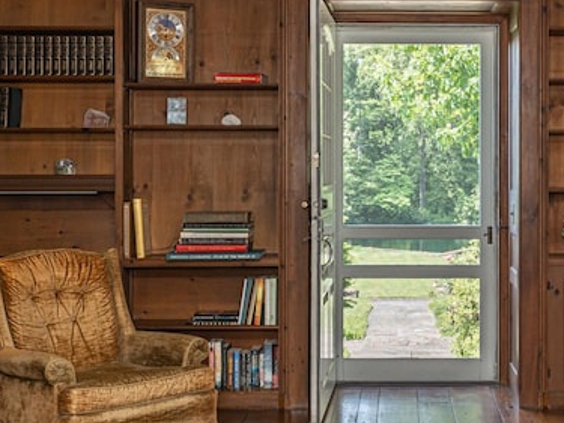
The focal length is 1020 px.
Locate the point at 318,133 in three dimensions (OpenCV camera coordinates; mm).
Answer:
(183, -397, 5180)

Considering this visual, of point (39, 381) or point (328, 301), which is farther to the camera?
point (328, 301)

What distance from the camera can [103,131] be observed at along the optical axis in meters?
5.76

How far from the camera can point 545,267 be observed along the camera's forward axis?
18.5ft

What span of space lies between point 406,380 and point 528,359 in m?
0.98

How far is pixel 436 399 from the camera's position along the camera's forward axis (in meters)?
5.88

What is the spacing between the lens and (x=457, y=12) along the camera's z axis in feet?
20.3

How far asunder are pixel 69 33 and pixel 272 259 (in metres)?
1.74

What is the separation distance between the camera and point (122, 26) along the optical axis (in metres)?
5.64

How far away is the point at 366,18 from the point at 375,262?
152 centimetres

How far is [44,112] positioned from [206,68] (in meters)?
0.97

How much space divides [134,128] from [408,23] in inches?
71.0

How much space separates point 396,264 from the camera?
6381 mm

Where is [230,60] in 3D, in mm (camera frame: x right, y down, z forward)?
(-298, -878, 5969)

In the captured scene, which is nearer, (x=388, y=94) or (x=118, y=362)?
(x=118, y=362)

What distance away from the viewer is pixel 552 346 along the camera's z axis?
5.71 meters

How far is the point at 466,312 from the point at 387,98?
144cm

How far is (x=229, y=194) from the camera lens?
6010mm

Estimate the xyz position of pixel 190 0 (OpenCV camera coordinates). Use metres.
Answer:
(-0.53, -1.23, 5.96)

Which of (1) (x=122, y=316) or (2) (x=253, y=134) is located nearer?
(1) (x=122, y=316)

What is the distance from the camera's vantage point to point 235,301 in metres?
6.02
